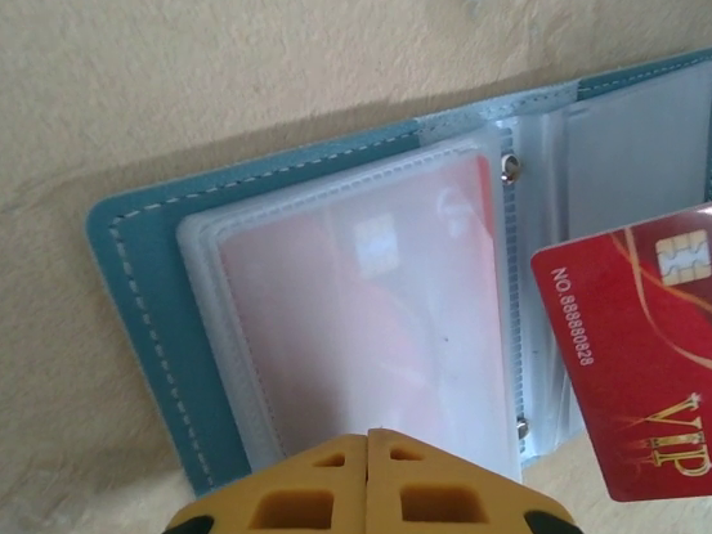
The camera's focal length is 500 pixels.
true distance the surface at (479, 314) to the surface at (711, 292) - 46 mm
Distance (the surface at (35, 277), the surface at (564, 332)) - 101 mm
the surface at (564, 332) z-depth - 110 mm
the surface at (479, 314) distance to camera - 116 mm
